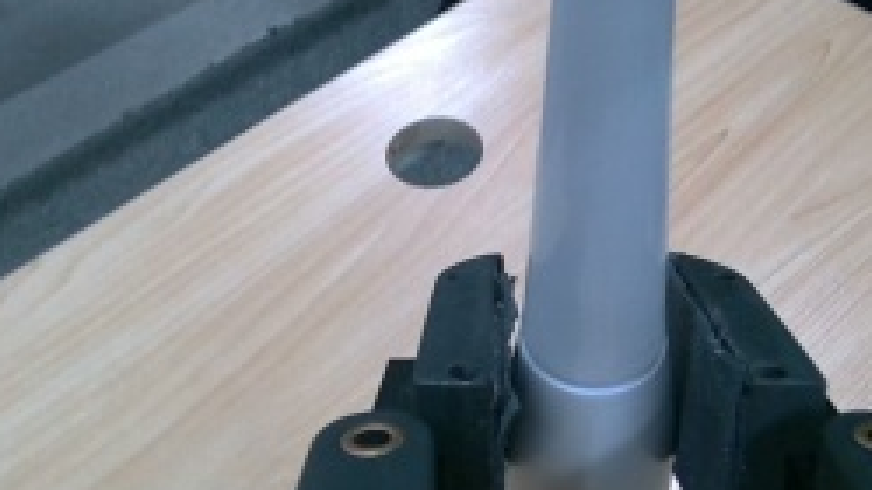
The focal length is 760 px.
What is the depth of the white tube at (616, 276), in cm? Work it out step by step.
True size: about 1.6 cm
Edge pixels: (528, 273), (665, 279)
Size in the image = sqrt((665 - 528)^2 + (279 - 273)^2) = 137 px
Distance from the camera = focal length * true size / size in the image = 760 * 1.6 / 137 = 8.9 cm
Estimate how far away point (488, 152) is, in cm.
38.6
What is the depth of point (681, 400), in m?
0.096
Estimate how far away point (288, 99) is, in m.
1.327
